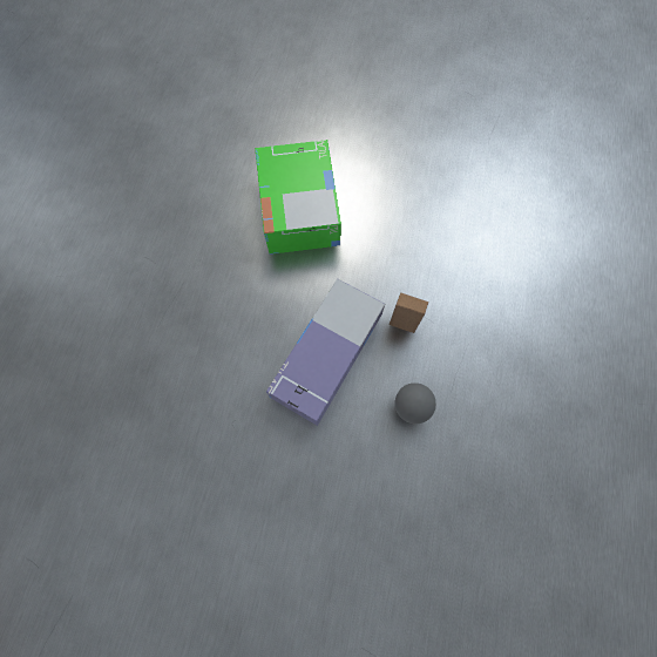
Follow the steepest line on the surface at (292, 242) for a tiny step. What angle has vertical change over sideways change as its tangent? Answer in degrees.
About 90°
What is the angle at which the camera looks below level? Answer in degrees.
About 72°
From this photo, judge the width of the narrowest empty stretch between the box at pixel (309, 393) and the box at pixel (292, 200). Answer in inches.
About 2.2 inches
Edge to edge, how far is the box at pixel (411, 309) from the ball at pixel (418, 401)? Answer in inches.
About 2.3 inches
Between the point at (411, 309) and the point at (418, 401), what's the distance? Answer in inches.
About 3.5 inches
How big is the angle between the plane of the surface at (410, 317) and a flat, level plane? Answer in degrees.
About 90°
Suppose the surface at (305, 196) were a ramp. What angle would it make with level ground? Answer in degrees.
About 0°
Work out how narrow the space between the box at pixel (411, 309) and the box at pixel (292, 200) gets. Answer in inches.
About 3.9 inches
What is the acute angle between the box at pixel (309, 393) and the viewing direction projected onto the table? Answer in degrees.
About 31°
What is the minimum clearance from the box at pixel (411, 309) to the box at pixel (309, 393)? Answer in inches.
About 0.4 inches
